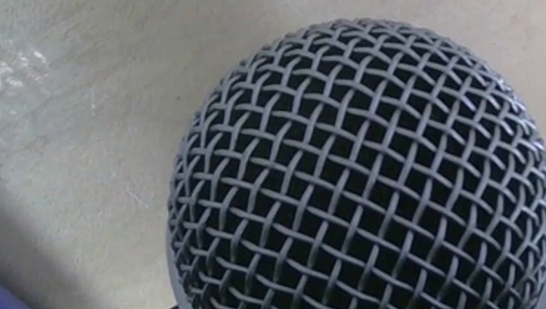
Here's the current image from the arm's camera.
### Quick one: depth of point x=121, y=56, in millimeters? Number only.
165

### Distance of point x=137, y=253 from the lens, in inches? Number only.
7.9

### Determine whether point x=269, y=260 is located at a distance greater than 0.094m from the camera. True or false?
false

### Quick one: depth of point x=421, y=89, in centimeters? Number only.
6.7

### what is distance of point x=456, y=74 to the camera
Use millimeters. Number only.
69

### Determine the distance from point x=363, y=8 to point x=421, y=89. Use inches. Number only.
4.5

